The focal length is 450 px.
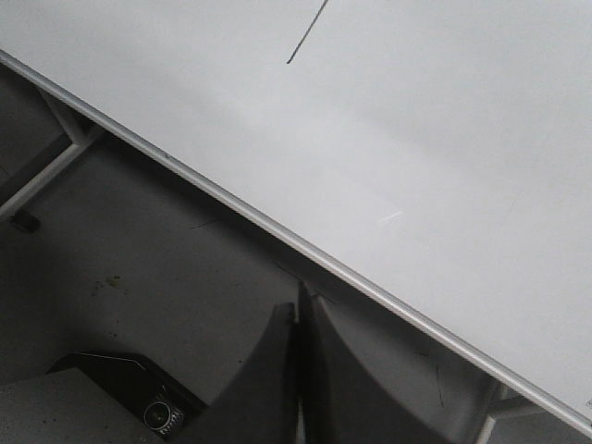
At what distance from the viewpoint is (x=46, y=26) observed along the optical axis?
0.565 m

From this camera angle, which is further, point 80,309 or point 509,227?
point 80,309

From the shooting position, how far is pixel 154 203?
4.313 ft

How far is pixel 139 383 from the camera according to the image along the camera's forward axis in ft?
3.151

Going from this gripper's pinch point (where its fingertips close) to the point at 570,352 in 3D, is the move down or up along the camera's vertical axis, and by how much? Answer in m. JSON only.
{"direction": "down", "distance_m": 0.095}

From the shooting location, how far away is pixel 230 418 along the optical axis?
0.067 meters

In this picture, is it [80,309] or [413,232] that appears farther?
[80,309]

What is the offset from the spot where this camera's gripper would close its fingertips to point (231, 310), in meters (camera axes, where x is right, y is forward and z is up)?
(-0.162, 1.067, -0.225)

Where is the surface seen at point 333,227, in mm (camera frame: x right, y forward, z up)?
(43, 480, -16)

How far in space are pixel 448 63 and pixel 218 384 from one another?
0.954m

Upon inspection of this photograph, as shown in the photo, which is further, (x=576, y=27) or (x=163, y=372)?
(x=163, y=372)

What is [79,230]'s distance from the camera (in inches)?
49.99

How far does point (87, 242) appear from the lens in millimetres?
1255

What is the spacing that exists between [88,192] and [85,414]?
741 millimetres

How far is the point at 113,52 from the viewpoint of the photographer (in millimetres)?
531

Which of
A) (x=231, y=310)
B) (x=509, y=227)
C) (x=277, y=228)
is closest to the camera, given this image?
(x=509, y=227)

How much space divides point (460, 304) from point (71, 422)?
0.601 metres

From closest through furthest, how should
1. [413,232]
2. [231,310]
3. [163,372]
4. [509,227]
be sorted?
1. [509,227]
2. [413,232]
3. [163,372]
4. [231,310]

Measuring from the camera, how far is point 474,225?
1.343ft

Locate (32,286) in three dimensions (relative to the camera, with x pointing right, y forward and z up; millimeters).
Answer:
(-673, 1189, -193)

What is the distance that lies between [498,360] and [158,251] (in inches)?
38.72

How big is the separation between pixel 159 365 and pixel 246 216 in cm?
74.2

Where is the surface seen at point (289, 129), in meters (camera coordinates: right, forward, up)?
(-0.003, 0.462, 0.083)

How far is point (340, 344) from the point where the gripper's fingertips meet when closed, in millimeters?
28

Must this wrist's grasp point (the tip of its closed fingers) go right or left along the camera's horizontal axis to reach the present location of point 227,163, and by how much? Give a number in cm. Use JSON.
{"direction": "left", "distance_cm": 7.8}

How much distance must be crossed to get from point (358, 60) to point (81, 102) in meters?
0.375

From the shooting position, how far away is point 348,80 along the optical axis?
414mm
